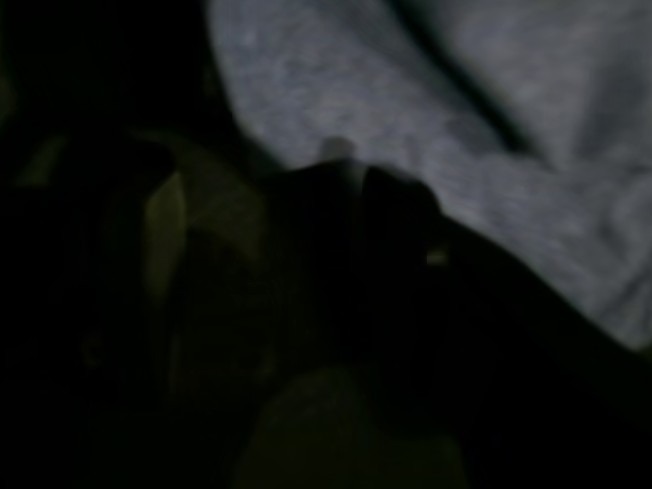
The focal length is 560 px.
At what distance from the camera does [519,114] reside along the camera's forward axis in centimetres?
14.7

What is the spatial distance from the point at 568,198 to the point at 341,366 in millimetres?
83

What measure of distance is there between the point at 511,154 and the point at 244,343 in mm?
88

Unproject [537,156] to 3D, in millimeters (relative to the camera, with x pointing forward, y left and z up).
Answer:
(157, -57, 24)

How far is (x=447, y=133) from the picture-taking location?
0.14 m

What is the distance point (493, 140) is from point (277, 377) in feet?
0.29

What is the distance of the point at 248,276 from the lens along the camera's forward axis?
14.5cm

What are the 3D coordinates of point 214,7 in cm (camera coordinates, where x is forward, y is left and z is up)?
(10.8, 2.3, 4.8)

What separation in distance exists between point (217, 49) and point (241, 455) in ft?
0.38

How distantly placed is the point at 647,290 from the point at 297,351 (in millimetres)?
119

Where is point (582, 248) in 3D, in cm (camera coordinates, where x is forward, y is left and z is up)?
(17.7, -7.6, -0.1)

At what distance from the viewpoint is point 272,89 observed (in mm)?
117

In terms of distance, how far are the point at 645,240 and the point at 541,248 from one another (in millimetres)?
42

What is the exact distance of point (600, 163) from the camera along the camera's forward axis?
168mm

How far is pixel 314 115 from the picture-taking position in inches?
4.89

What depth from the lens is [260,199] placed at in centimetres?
13.1

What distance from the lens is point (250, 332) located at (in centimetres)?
15.1

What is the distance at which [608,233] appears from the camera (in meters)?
0.18
